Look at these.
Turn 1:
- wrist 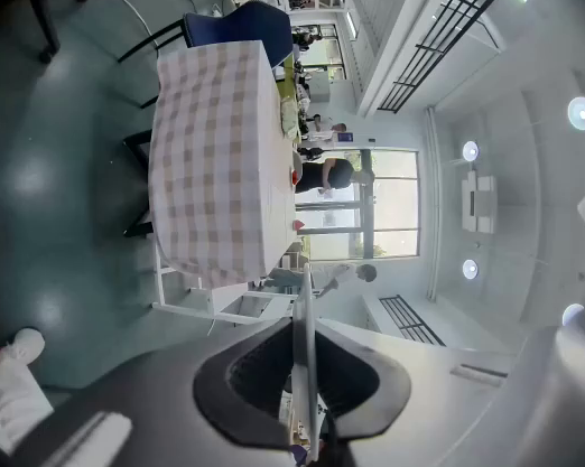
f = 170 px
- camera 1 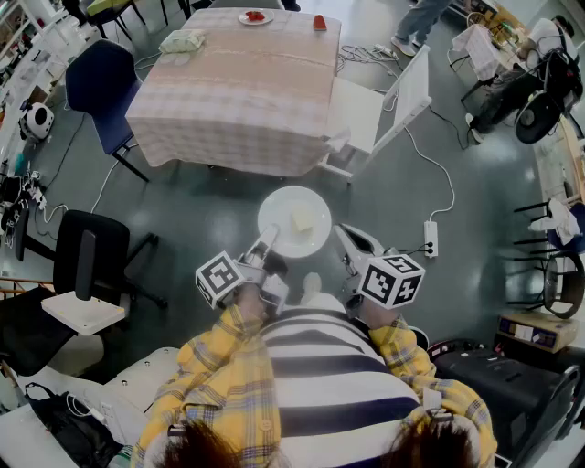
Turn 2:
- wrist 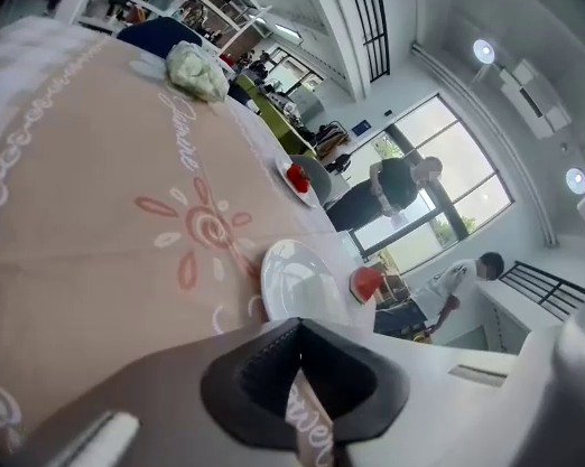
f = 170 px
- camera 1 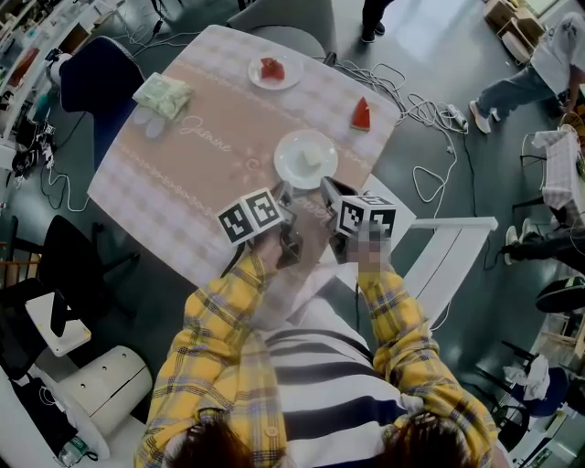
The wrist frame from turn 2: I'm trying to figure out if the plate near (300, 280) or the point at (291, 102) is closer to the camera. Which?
Comparing the plate near (300, 280) and the point at (291, 102), the smaller distance from the camera belongs to the plate near (300, 280).

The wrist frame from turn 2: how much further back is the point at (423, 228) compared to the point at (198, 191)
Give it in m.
The distance from the camera to the point at (423, 228) exceeds that to the point at (198, 191) by 3.31 m.

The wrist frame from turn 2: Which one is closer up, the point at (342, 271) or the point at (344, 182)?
From the camera's viewpoint, the closer of the point at (342, 271) and the point at (344, 182) is the point at (342, 271).

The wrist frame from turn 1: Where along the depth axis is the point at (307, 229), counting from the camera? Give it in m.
Relative to the camera, the point at (307, 229) sits at a depth of 5.16 m.

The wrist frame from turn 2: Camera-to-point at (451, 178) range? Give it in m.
The distance between the lens and the point at (451, 178) is 2.98 m.

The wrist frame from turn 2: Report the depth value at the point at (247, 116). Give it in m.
In camera coordinates, the point at (247, 116) has a depth of 0.41 m.

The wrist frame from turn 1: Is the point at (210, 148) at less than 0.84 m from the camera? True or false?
true

